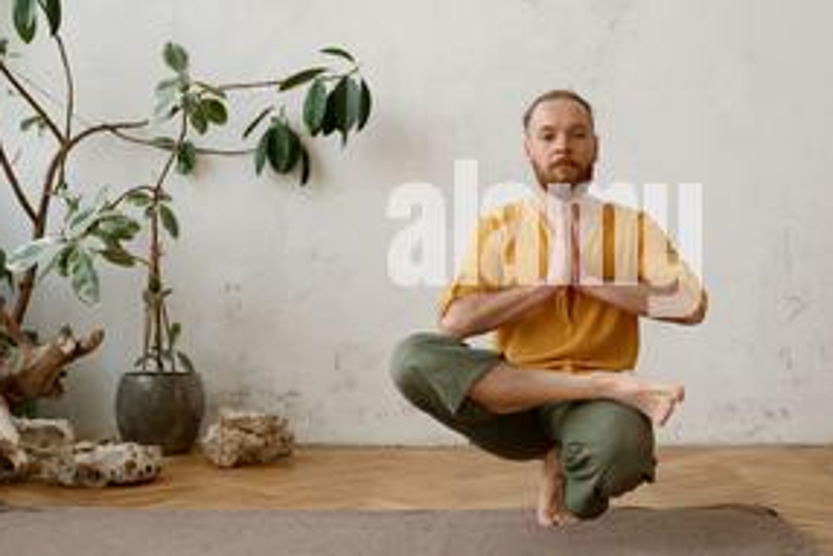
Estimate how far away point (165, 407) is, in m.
3.42
